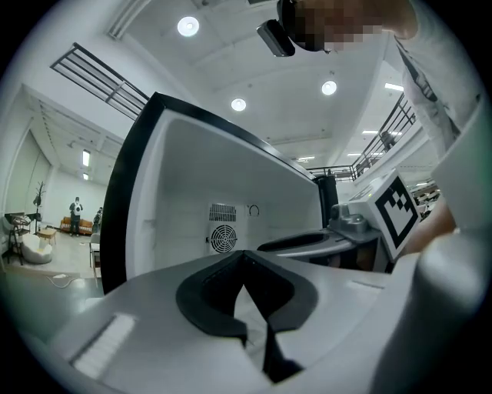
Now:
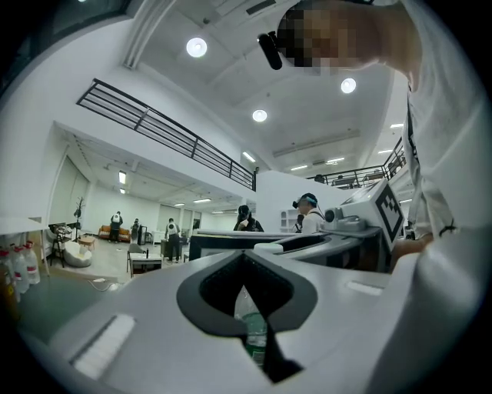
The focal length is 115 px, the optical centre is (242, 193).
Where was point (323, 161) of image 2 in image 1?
[294, 158]
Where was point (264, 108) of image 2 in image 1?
[244, 98]
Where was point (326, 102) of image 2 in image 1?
[305, 102]
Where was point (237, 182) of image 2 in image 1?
hidden
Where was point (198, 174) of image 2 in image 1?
hidden
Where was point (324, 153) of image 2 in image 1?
[297, 150]
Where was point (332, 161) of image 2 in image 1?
[303, 159]
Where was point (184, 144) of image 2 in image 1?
hidden
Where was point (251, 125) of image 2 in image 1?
[229, 113]
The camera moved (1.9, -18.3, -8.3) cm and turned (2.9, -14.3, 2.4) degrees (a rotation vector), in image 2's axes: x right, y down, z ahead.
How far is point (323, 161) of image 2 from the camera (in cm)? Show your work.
Match in image 1: (294, 158)
Lens distortion: too large to triangulate
Depth ≈ 679.3 cm
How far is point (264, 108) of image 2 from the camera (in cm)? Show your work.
Match in image 1: (244, 98)
Lens distortion: too large to triangulate
Depth ≈ 419.3 cm
